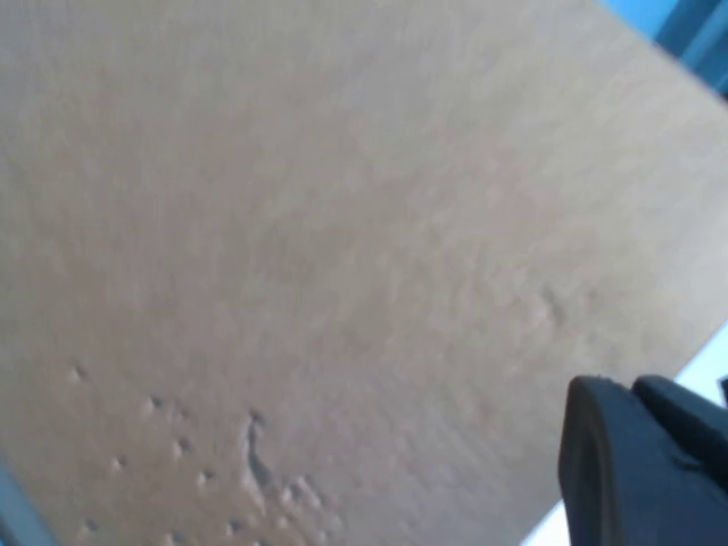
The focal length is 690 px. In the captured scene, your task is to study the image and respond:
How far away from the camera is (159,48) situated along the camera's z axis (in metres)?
0.187

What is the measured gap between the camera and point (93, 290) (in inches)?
5.73

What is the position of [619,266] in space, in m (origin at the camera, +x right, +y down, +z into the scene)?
(0.075, -0.004, 0.197)

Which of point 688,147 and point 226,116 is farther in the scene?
point 688,147

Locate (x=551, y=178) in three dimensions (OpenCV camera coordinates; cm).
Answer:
(5.9, -3.1, 20.9)

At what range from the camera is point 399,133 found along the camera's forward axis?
0.199m

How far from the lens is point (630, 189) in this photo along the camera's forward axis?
21.7cm

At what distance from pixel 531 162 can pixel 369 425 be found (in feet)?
0.341

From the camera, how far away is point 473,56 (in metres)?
0.229

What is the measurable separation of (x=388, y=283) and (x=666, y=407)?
3.14 inches

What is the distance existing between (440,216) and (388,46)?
0.215 ft

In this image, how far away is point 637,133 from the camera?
233 millimetres

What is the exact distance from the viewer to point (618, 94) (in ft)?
0.794

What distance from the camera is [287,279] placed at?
0.161m

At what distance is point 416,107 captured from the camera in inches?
8.14

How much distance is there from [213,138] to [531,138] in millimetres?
100

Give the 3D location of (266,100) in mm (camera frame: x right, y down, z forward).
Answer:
(-24, -50, 188)

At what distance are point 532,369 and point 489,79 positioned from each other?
10.4 centimetres

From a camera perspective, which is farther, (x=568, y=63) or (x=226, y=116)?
(x=568, y=63)

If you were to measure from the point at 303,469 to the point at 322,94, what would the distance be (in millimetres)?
107

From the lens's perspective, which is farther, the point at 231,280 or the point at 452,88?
the point at 452,88
